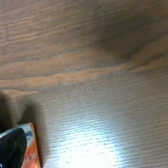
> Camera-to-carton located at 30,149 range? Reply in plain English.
0.199 m, roughly.
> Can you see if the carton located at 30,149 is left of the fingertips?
Yes
